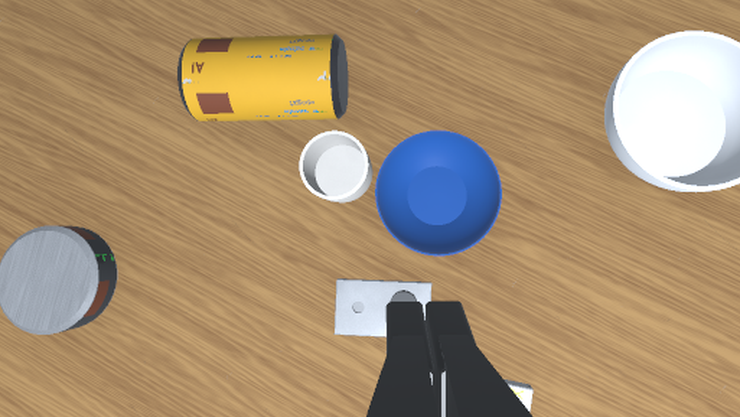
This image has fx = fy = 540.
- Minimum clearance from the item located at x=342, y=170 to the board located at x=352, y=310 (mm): 61
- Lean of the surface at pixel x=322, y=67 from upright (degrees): 86
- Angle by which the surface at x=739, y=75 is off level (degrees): 80
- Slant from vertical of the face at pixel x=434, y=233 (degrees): 50
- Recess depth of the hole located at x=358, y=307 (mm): 5
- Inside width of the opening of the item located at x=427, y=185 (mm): 93
